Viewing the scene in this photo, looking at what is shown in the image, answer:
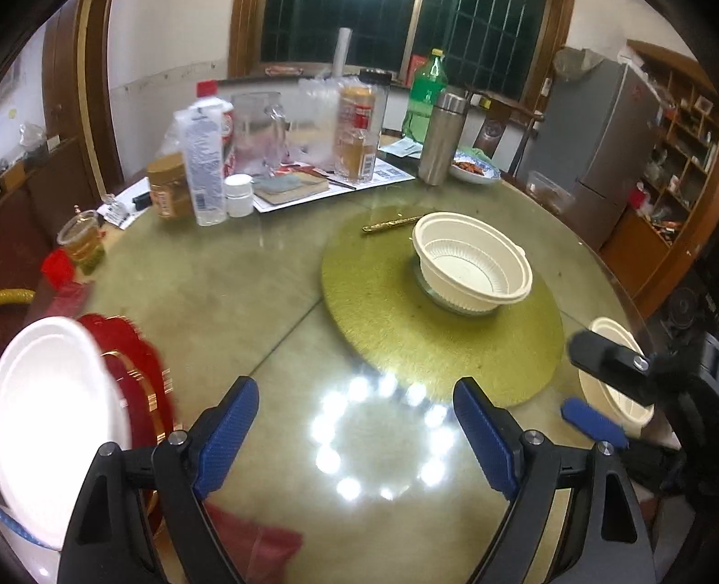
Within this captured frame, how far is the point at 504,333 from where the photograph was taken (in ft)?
0.929

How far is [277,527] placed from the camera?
5.78 inches

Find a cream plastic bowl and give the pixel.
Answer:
[473,264]

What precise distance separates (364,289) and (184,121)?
28.1cm

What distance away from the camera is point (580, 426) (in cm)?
12.6

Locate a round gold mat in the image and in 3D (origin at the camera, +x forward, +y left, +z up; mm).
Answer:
(432,332), at (267, -72, -40)

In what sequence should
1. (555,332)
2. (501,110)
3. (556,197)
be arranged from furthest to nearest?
(501,110)
(556,197)
(555,332)

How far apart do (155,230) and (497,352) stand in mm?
487

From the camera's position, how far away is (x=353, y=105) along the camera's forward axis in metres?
0.377

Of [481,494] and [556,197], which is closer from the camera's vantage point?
[481,494]

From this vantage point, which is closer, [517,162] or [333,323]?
[333,323]

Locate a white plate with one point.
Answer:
[54,418]

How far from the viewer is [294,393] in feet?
0.744

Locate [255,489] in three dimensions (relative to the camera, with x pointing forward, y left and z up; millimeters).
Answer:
(164, 79, -150)

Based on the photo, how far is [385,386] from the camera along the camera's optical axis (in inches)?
9.60

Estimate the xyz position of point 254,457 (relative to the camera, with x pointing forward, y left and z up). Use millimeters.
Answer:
(182, 83, -130)

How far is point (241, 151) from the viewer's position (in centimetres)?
36.7

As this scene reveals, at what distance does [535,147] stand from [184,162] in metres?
1.882

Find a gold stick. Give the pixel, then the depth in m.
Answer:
[391,223], 0.373 m

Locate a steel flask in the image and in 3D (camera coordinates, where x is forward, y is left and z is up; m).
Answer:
[439, 139], at (0.449, -0.147, 0.284)

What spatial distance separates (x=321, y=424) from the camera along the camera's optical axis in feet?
0.697

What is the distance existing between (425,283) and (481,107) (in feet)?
5.084
